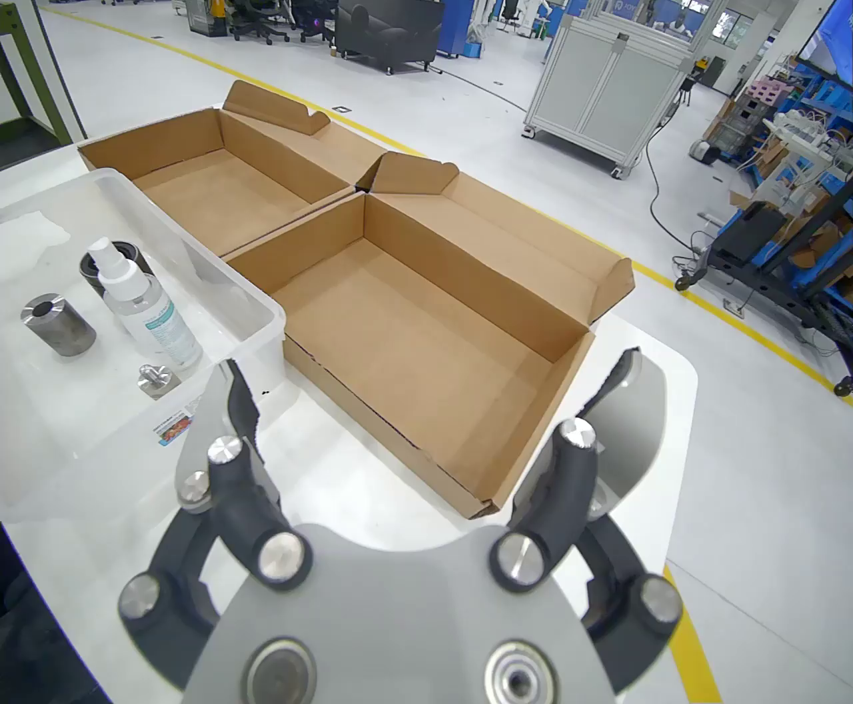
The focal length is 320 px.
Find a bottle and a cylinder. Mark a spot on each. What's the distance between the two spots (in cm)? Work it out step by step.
Bottle: at (134, 294), depth ~ 23.2 cm
Cylinder: at (63, 338), depth ~ 28.1 cm
Difference in the image plane ~ 12.6 cm
Depth difference = 28.1 - 23.2 = 4.9 cm
Straight-line distance = sqrt(difference in the image plane**2 + depth difference**2) = sqrt(12.6**2 + 4.9**2) = 13.5 cm
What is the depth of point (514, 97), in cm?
365.0
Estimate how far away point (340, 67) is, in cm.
323.9
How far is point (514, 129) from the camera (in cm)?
286.2
